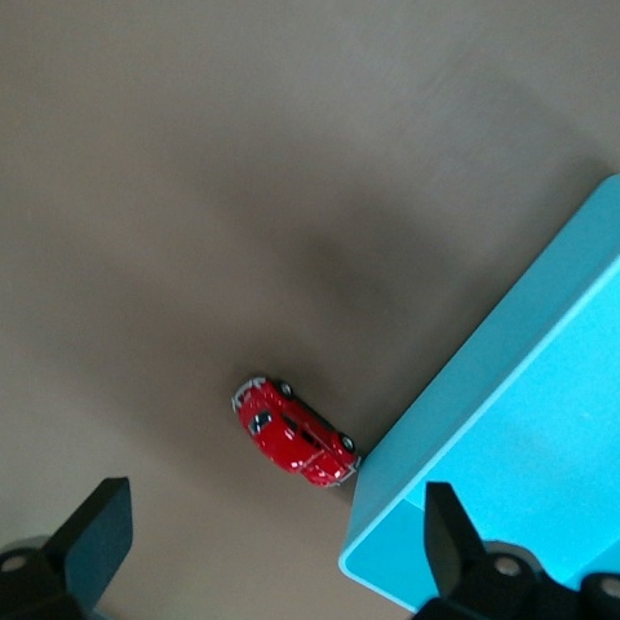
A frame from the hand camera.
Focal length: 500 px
1. Estimate the toy located at (x=291, y=433)'s real width, not how big it looks in the image.
Roughly 5.0 cm.
2. Say how far the blue box located at (x=572, y=425) is from the toy located at (x=291, y=433).
Roughly 22.1 cm.
3. I'd like the real length of the toy located at (x=291, y=433), please.
Roughly 11.3 cm.
